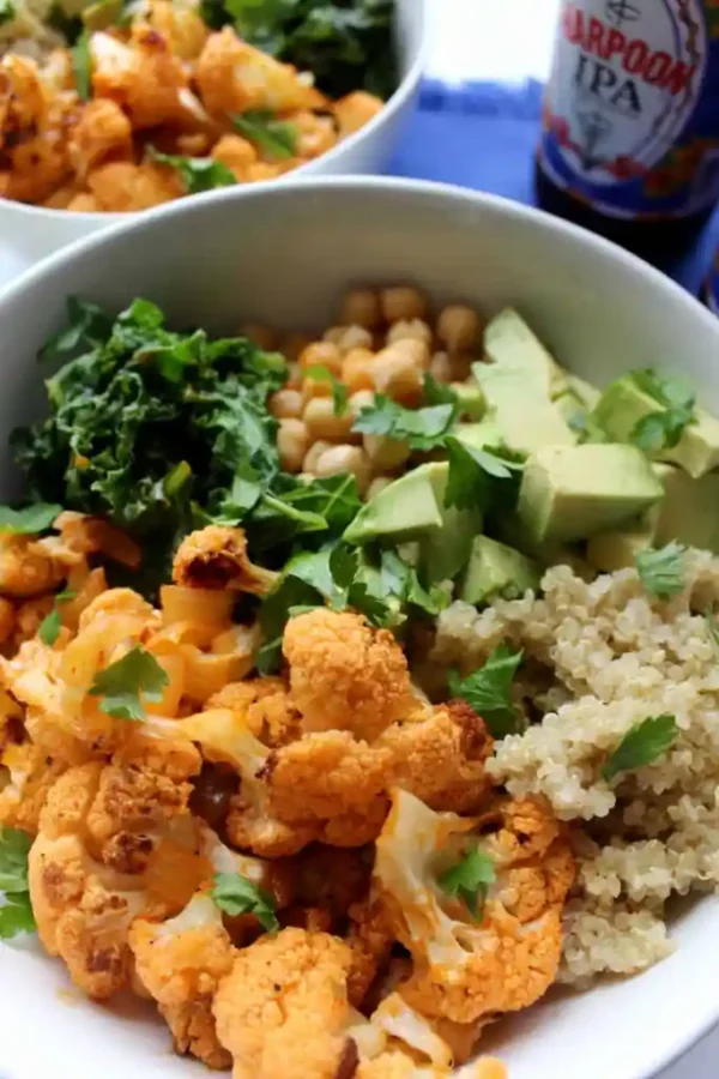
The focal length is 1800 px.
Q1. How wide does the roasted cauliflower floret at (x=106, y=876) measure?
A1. 1.3 inches

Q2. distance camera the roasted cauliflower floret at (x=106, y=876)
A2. 13.8 inches

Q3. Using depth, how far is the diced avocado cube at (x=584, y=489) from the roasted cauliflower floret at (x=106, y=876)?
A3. 5.0 inches

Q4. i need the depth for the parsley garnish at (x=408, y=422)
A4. 16.0 inches

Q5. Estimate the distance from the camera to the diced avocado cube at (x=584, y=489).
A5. 14.9 inches

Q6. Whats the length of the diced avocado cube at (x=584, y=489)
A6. 1.2 inches

